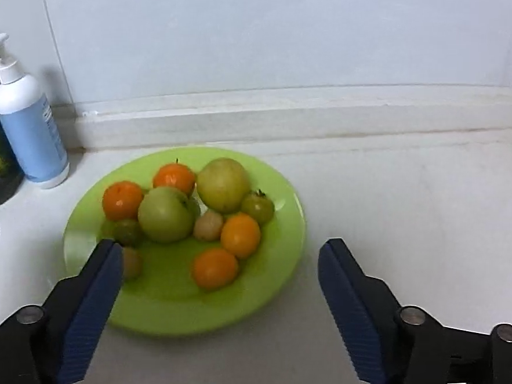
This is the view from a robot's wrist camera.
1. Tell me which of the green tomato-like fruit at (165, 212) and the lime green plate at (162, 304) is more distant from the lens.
green tomato-like fruit
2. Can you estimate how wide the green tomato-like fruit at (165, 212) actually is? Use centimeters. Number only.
4.9
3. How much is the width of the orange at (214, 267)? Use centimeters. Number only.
3.7
